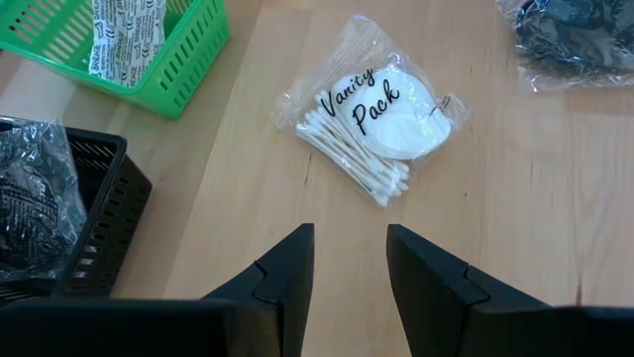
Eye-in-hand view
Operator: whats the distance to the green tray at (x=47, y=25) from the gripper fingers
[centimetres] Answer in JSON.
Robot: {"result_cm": 30.7}
